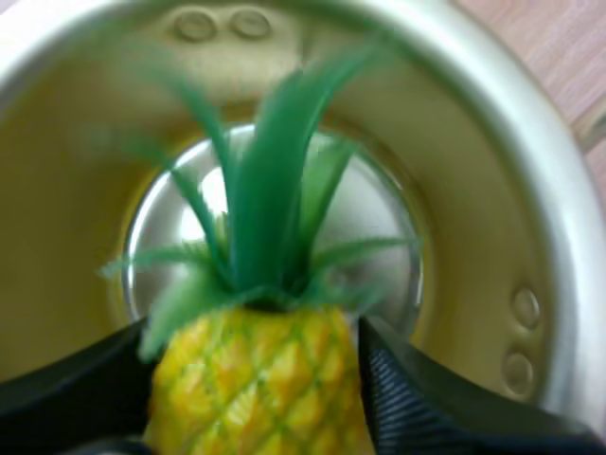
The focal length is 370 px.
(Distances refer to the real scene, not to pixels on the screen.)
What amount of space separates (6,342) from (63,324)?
2.3cm

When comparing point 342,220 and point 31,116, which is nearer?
point 31,116

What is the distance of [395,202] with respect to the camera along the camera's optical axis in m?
0.144

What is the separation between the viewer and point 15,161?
0.341ft

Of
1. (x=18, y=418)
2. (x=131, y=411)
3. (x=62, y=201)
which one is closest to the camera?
(x=18, y=418)

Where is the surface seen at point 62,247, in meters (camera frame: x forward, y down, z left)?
(0.133, 0.006, 0.089)

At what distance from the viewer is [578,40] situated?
0.140m

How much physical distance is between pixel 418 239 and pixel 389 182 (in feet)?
0.082

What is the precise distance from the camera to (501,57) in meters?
0.074

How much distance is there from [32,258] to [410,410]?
126 mm

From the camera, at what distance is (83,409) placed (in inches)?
2.96

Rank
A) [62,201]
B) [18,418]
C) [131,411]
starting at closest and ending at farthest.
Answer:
1. [18,418]
2. [131,411]
3. [62,201]

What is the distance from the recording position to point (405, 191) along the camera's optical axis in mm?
142

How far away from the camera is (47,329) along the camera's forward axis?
0.423 ft

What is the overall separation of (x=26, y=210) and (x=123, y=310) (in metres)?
0.060

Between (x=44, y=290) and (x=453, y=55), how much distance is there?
14.6cm

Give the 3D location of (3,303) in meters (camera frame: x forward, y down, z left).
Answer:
(0.114, 0.023, 0.095)

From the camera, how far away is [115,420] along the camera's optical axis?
8.5 centimetres

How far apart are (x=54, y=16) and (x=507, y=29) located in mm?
151

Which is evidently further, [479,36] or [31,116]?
[31,116]

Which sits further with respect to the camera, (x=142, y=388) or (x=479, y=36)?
(x=142, y=388)

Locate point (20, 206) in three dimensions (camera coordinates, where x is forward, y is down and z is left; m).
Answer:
(0.113, -0.008, 0.089)

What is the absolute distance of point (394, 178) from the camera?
0.465 feet
